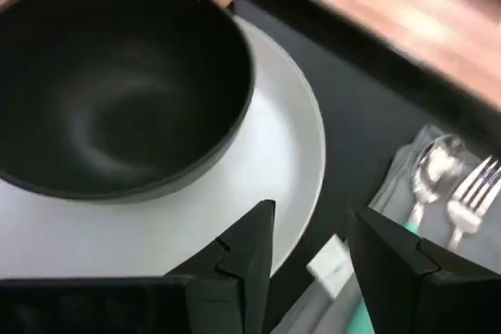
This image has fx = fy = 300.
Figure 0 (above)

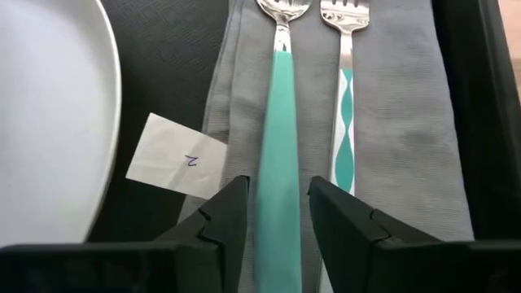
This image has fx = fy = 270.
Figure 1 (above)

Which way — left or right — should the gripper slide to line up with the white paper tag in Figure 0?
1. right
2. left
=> 1. right
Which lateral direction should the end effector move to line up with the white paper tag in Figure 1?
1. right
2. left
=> 2. left
